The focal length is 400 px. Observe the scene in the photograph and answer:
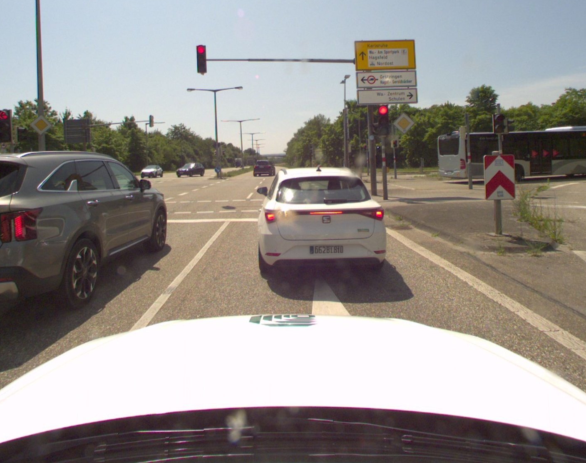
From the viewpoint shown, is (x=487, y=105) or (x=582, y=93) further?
(x=582, y=93)

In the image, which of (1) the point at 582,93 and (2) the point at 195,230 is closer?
(2) the point at 195,230

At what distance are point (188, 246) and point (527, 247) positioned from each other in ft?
18.4

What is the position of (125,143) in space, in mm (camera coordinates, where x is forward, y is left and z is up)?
(72408, 31437, 16095)

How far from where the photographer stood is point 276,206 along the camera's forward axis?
197 inches

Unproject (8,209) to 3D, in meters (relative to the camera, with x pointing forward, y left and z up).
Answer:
(3.50, 2.53, 0.20)

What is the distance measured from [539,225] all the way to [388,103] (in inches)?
386

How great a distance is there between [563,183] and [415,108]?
47488mm

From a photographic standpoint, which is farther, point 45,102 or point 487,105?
point 45,102

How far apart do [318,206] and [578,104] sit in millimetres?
66944

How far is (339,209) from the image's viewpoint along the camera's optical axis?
4892 mm

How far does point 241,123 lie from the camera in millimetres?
67967

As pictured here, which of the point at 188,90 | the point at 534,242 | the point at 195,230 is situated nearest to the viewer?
the point at 534,242

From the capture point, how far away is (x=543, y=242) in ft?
22.0

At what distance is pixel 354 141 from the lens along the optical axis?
191 ft

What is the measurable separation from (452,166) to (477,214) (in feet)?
45.2

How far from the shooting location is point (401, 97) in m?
16.5

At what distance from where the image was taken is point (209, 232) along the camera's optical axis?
9035 millimetres

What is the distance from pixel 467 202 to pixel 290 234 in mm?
9444

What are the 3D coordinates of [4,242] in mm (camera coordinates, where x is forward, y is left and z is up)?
(3483, 2524, -88)

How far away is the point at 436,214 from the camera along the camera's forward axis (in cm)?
1022

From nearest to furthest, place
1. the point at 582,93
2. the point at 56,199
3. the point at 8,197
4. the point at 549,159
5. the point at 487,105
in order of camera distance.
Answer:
the point at 8,197 < the point at 56,199 < the point at 549,159 < the point at 487,105 < the point at 582,93

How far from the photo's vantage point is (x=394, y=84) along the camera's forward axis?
16.4m
